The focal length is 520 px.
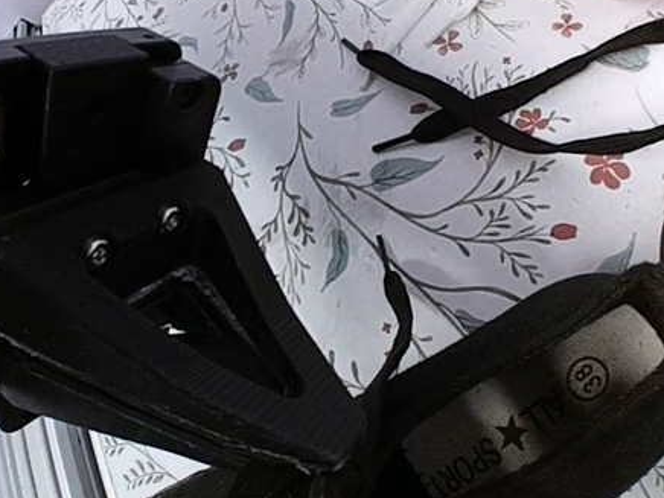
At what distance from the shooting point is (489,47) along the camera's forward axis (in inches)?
8.16

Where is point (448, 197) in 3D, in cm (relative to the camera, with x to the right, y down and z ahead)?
(4.5, -2.0, 19.8)

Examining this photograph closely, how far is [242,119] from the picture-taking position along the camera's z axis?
270mm

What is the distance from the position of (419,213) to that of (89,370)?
5.67 inches

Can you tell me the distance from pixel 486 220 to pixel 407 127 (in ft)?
0.18

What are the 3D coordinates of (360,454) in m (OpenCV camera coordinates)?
(0.006, 0.042, 0.102)

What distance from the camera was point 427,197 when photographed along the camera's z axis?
203mm

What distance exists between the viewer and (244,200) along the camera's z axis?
0.25 meters

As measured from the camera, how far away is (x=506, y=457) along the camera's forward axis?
144 millimetres

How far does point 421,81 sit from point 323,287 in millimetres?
96

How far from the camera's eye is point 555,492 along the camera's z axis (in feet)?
0.36

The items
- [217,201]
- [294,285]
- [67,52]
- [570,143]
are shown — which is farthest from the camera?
[294,285]

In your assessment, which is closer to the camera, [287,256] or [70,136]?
[70,136]

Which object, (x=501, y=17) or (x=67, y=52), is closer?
(x=67, y=52)

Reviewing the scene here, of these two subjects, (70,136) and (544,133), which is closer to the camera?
(70,136)

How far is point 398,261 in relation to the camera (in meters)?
0.20

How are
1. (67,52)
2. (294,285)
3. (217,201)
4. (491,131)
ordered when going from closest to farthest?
(67,52), (217,201), (491,131), (294,285)

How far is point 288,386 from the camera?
0.342 feet

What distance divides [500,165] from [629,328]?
0.274 ft

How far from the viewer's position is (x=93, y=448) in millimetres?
263

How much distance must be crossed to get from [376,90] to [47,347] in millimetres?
185

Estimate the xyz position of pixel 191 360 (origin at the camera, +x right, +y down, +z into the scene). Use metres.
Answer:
(-0.026, 0.021, 0.092)

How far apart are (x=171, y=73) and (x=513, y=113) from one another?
138 millimetres
